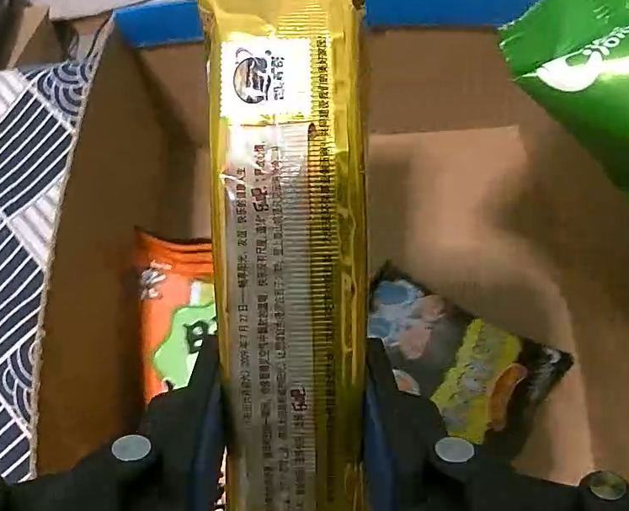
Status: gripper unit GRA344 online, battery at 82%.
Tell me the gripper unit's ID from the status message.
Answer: The gripper unit's ID is GRA344.
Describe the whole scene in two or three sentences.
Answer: A black gripper holds a long, shiny gold packet upright over an open cardboard box. An orange packet and a dark packet lie in the box, and part of a green packet shows at the upper right. The box's left side has a dark blue and white line pattern.
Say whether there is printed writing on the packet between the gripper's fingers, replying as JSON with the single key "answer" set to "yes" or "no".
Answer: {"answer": "yes"}
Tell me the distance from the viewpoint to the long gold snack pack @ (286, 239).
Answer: 99 millimetres
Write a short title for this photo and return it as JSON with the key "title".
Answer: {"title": "Gripper Lifting a Packet Above a Cardboard Box"}
